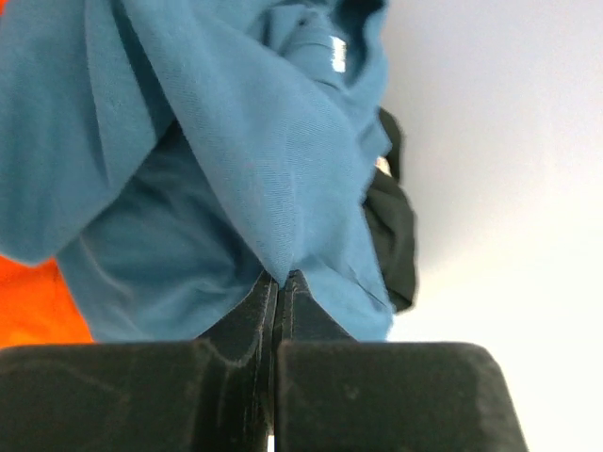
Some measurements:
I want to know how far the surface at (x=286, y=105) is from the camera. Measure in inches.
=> Around 5.2in.
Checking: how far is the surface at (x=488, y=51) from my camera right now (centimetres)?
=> 25.5cm.
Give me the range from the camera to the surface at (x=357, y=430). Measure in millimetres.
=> Roughly 29mm from the viewpoint.
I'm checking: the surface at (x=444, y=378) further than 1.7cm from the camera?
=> yep
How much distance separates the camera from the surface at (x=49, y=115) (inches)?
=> Estimated at 5.1in.
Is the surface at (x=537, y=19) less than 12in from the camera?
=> yep
